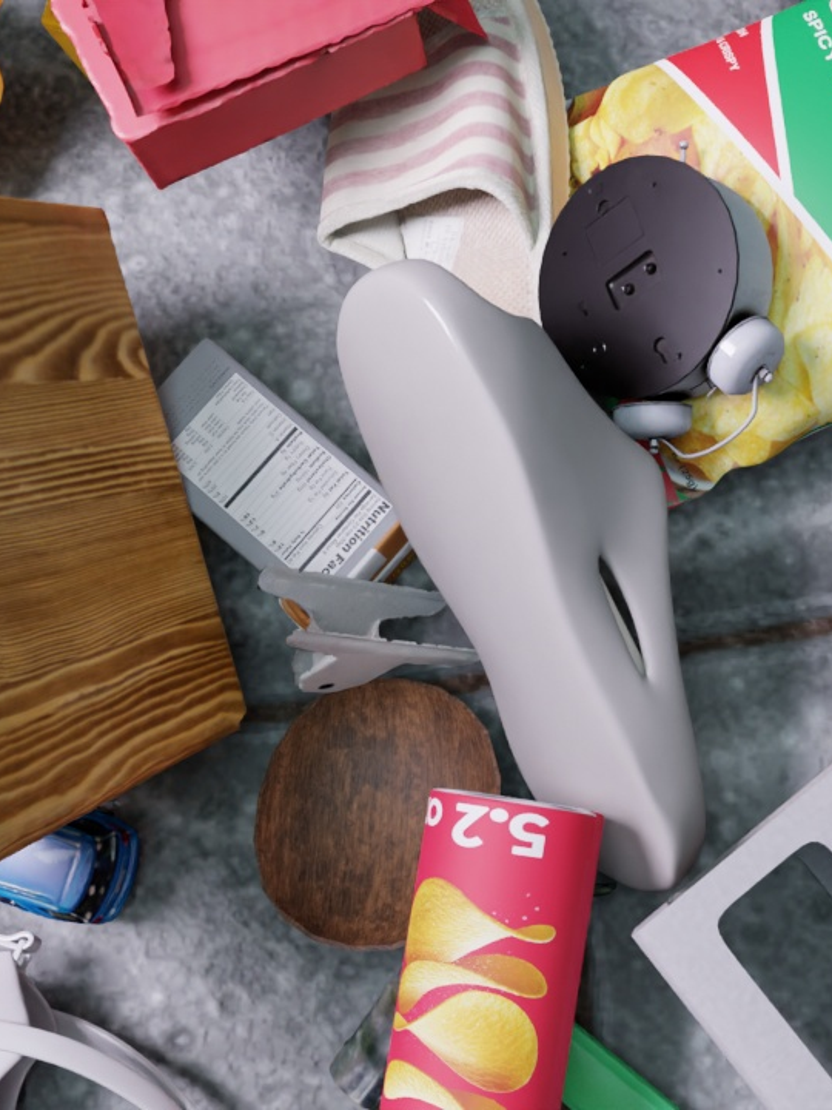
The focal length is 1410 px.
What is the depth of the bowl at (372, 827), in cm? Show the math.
Edges: (439, 686), (286, 920)
True size across the view: about 11.7 cm
Size in pixels = sqrt((439 - 286)^2 + (920 - 686)^2) = 280 px
Depth = focal length * true size / size in pixels = 1410 * 11.7 / 280 = 58.9 cm
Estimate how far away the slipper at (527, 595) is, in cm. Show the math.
Edges: (395, 260), (686, 874)
True size across the view: about 26.7 cm
Size in pixels = sqrt((686 - 395)^2 + (874 - 260)^2) = 679 px
Depth = focal length * true size / size in pixels = 1410 * 26.7 / 679 = 55.4 cm
